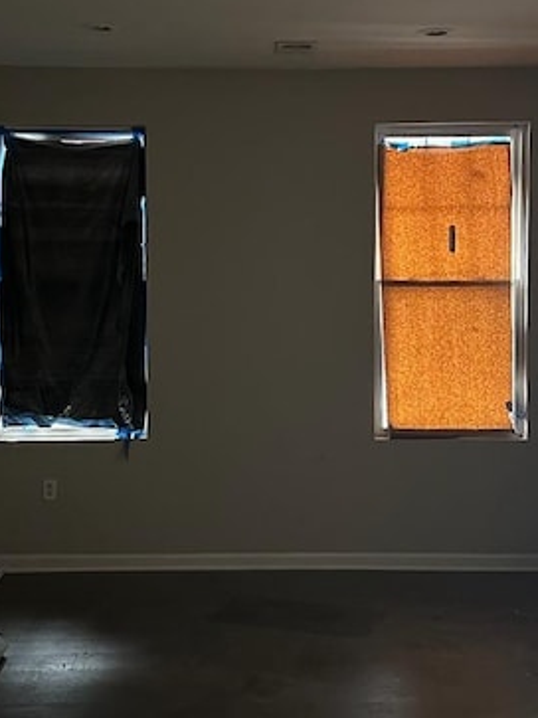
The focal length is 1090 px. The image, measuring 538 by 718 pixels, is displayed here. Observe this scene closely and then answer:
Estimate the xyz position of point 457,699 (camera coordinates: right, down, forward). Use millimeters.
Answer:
(699, 1258, 4155)

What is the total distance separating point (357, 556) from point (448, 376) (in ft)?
3.54

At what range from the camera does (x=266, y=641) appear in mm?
4768

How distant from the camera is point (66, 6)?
426 cm

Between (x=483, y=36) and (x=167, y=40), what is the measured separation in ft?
4.73

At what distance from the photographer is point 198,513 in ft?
19.3

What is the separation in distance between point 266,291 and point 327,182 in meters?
0.66

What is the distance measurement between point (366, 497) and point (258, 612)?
1.02 meters

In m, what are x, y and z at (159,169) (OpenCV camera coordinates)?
(-0.58, -1.01, 5.72)

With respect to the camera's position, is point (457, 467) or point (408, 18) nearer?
point (408, 18)

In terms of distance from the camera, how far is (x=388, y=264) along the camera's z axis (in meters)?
5.87

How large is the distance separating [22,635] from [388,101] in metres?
3.21

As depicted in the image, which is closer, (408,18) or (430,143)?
(408,18)

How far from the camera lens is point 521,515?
5.92 metres

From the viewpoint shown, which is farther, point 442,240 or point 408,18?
point 442,240

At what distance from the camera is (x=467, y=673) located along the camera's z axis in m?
4.41

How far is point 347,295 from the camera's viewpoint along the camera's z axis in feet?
19.1

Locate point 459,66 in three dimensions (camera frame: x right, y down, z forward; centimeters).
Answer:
(100, -153, 565)

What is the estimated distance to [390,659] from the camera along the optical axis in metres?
4.55

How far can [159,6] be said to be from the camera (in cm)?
426

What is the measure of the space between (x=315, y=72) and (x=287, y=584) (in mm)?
2657
